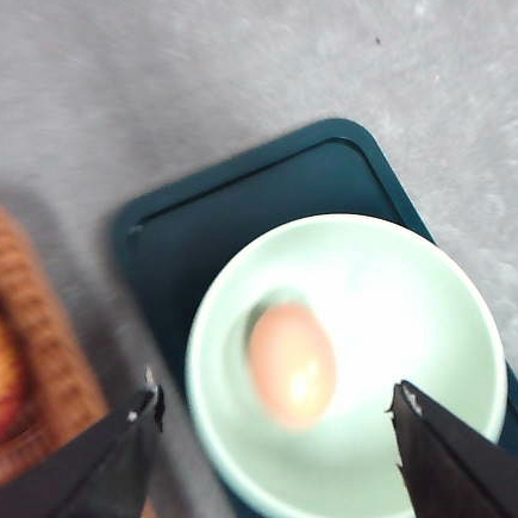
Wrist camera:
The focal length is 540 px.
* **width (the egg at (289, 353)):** 46 mm
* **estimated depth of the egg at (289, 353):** 282 mm
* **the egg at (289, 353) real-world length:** 64 mm
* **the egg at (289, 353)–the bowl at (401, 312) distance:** 62 mm
